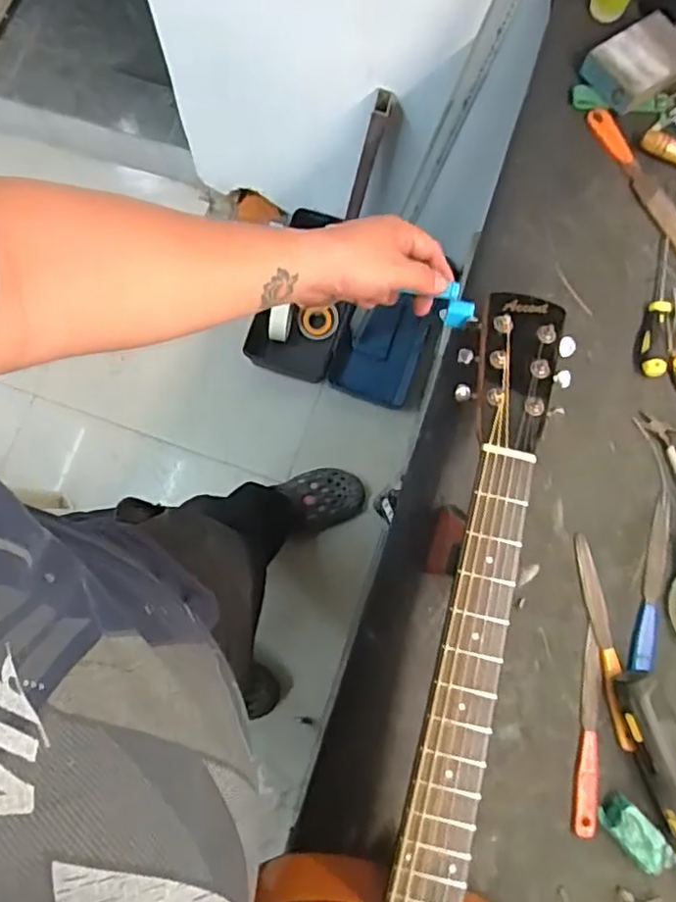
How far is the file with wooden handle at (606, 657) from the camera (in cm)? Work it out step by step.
Edges: (578, 534), (631, 752)
True span ≈ 20.5 cm
Apparent span = √((631 − 578)² + (752 − 534)²) = 224 px
Focal length ≈ 630 px
Distance = focal length × true span ÷ apparent span = 630 × 20.5 ÷ 224 = 57.7 cm
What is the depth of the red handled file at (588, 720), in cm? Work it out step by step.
Edges: (592, 633), (580, 838)
True span ≈ 18.4 cm
Apparent span = √((592 − 580)² + (838 − 633)²) = 205 px
Distance = focal length × true span ÷ apparent span = 630 × 18.4 ÷ 205 = 56.5 cm
